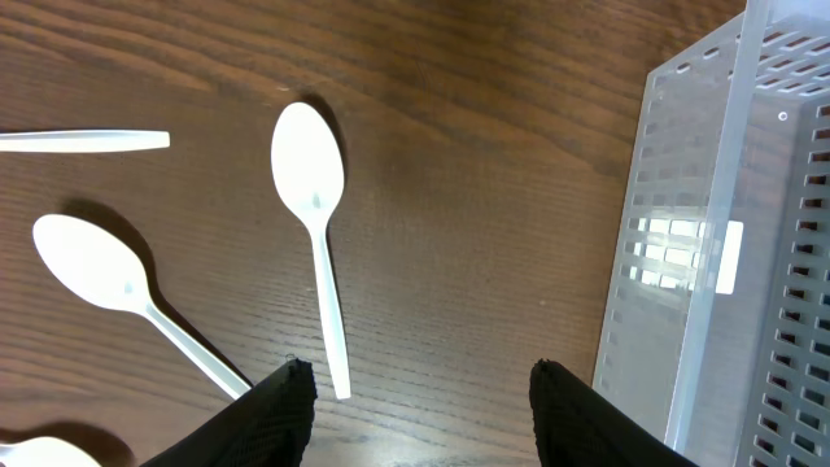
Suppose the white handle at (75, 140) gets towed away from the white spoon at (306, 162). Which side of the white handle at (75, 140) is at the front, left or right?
left

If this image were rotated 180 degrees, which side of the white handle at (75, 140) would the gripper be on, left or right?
left

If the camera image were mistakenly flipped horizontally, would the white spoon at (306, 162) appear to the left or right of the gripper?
right

